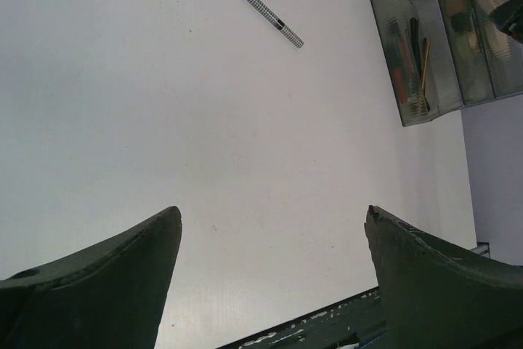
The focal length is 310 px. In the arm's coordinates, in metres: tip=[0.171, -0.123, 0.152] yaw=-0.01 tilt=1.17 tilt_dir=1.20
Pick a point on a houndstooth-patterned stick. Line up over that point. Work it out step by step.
Houndstooth-patterned stick: pixel (271, 17)
Spot straight below the gripper: (161, 218)
Offset right in the image ≈ 0.115 m
Offset up in the image ≈ 0.235 m
Image right, in the arm's axes = (cos(yaw), sin(yaw)) = (cos(-0.01), sin(-0.01)) = (1.000, -0.010)
Image up, in the arm's axes = (-sin(yaw), cos(yaw)) = (0.010, 1.000)
Move = offset right × image right + offset up × image up = 0.115 × (1.000, -0.010) + 0.235 × (0.010, 1.000) = (0.117, 0.234) m
Target = tip + move = (0.171, -0.123) + (0.117, 0.234) = (0.288, 0.111) m
Distance to move = √(0.117² + 0.234²) = 0.262 m
Lined up already (within 0.02 m)? 0.262 ≥ 0.02, so no
